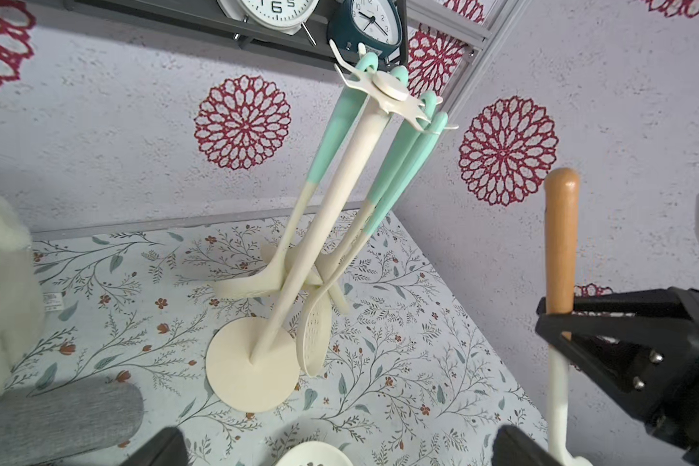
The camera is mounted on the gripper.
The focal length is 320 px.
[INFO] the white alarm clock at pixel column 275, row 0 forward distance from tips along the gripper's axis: 33.5 centimeters
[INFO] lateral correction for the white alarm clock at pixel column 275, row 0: Left
